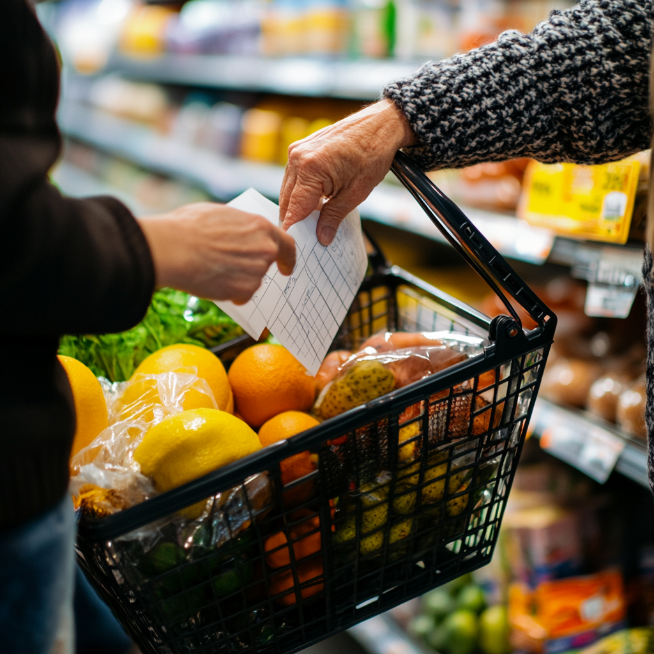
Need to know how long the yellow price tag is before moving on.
close to 6.2 inches
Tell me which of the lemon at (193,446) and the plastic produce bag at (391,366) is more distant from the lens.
The plastic produce bag is the more distant one.
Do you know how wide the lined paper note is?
The lined paper note: about 5.0 inches.
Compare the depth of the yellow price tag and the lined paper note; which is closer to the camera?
That would be the lined paper note.
